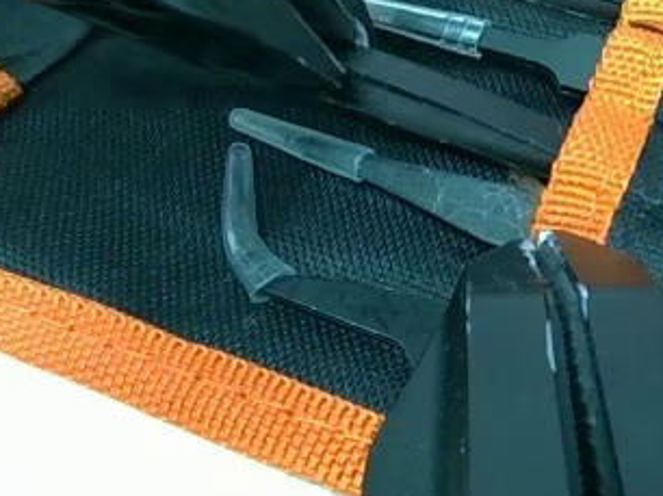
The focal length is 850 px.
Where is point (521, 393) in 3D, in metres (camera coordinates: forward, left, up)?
(0.065, -0.014, -0.011)

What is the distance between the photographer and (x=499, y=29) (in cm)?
13.7

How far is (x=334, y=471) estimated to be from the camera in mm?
100

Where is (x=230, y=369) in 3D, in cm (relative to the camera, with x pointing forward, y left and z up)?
(11.0, 1.2, -1.5)

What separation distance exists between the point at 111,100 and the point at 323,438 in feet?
0.219

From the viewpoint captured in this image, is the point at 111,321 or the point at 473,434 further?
the point at 111,321

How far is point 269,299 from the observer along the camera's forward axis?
0.116 meters

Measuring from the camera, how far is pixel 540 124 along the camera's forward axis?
12.2 cm

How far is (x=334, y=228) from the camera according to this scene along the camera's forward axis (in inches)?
4.78

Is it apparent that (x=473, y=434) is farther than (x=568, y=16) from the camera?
No

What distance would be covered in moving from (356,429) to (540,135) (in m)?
0.050

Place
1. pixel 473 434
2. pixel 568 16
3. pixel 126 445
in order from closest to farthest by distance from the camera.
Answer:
pixel 473 434
pixel 126 445
pixel 568 16

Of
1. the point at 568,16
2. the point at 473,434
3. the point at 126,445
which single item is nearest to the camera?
the point at 473,434

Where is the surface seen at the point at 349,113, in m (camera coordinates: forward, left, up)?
(0.132, -0.003, 0.020)

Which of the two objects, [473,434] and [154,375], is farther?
[154,375]

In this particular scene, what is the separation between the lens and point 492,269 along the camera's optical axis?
0.085 meters

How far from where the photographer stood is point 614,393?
0.064 metres

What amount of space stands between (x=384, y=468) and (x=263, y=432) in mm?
41

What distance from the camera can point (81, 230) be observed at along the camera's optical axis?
0.411ft

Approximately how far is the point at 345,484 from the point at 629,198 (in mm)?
53

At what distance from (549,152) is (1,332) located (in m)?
0.076

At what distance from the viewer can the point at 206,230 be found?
12.4 cm

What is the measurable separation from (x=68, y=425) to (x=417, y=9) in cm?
8.2
